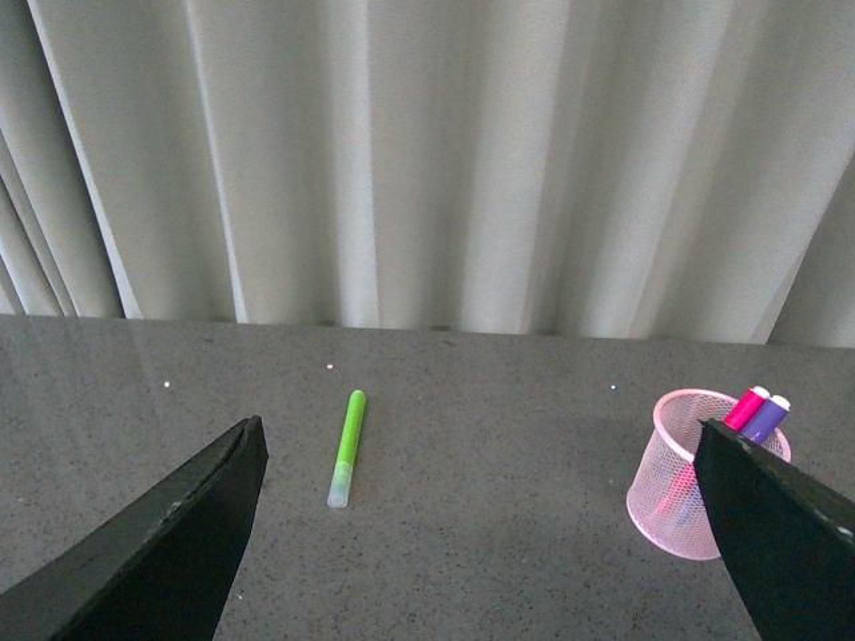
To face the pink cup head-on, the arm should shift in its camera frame down.
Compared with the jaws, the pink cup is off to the right.
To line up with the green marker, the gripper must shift left.
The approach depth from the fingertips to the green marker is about 27.5 cm.
